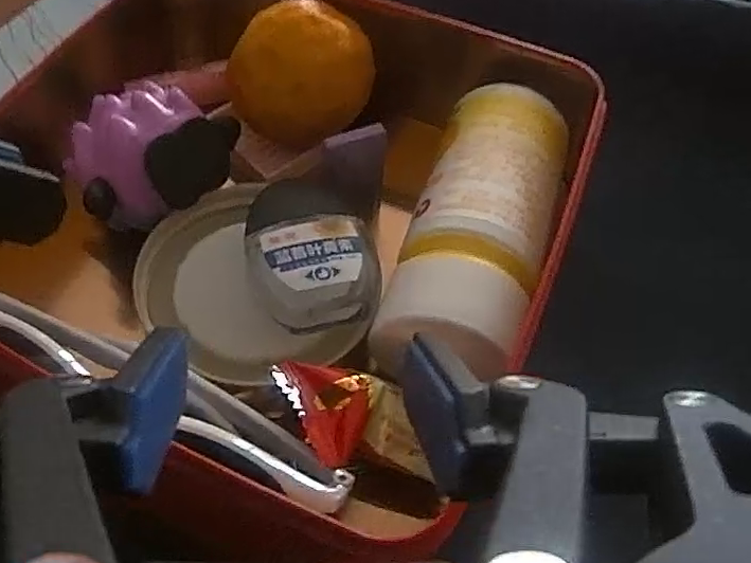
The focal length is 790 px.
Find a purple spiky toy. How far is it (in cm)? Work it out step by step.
Location: (146, 151)
Edge pixels: (79, 186), (204, 117)
Apparent span = √((204 - 79)² + (186 - 117)²) = 143 px
Physical span ≈ 4.8 cm
Distance from the camera = focal length × physical span / apparent span = 790 × 4.8 / 143 = 26.5 cm
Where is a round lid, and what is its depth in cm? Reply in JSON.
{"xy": [194, 285], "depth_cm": 24.6}
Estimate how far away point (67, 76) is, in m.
0.286
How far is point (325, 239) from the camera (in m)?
0.238
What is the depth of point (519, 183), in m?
0.243
